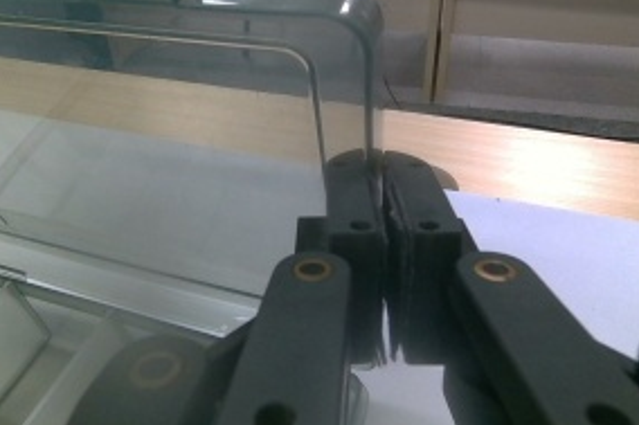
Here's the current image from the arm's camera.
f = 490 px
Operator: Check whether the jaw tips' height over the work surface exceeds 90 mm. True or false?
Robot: True.
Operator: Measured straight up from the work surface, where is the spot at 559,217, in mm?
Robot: 0 mm.
